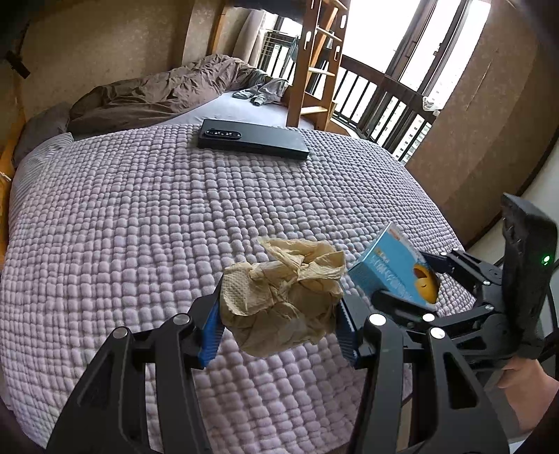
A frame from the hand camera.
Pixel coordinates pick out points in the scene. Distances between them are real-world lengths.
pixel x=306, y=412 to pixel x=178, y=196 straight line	0.22 meters
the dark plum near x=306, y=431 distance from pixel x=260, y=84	can't see any dark plum
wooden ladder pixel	x=297, y=87
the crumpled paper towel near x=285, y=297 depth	0.08 meters
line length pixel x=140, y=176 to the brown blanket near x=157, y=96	1.33 meters
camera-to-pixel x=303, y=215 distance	0.23 meters
